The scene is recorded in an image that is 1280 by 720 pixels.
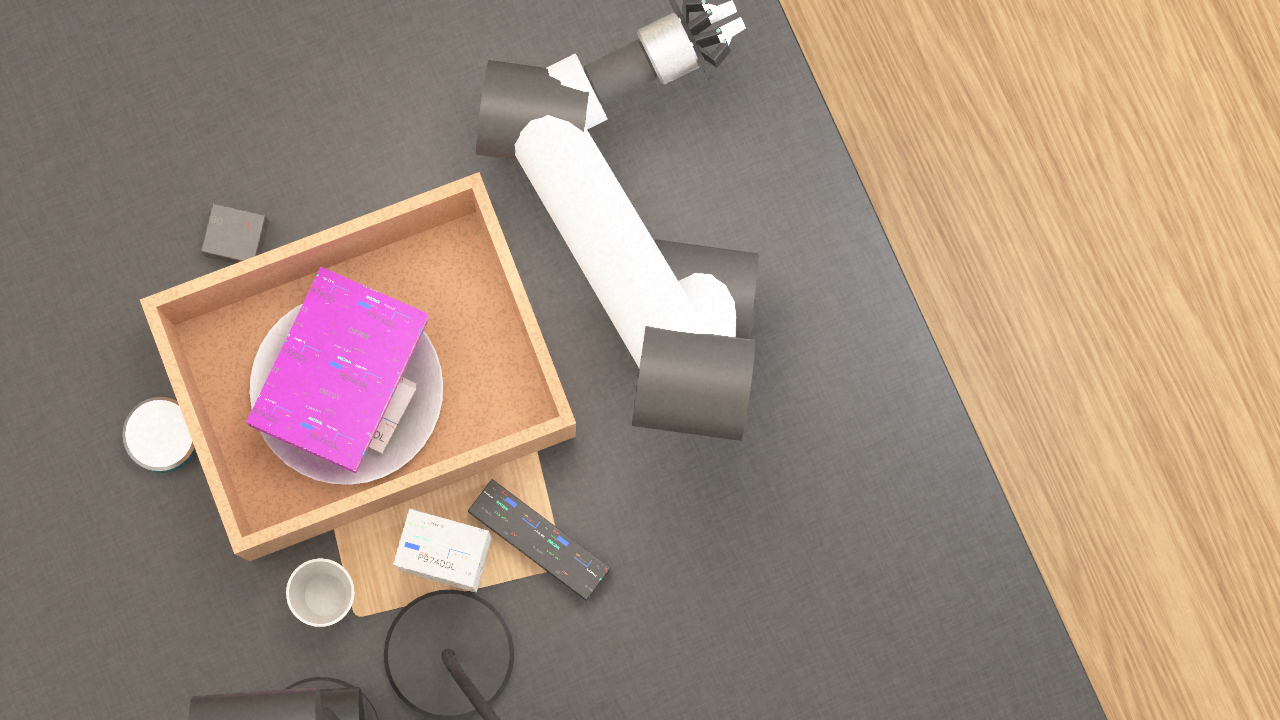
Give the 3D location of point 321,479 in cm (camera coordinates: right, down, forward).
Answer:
(-36.4, 13.7, 356.3)

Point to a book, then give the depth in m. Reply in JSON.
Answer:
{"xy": [338, 370], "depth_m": 3.484}

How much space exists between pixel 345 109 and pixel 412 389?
35.1 cm

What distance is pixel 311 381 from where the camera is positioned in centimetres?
348.1

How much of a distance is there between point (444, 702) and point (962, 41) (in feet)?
5.002

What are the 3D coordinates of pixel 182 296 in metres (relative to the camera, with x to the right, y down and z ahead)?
(-0.504, -0.070, 3.438)

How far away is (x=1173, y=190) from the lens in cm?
457.6

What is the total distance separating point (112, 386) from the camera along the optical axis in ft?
11.794

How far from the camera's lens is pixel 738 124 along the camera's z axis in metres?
3.648

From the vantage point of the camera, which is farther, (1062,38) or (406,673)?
(1062,38)

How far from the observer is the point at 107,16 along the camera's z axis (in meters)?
3.643

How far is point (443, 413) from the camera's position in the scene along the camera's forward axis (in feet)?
11.804

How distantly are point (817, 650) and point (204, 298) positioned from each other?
2.643ft

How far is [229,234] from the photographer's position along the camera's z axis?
357.3 centimetres

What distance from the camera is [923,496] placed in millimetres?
3604

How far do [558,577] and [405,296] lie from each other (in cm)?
37.4

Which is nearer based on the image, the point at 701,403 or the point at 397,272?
the point at 701,403
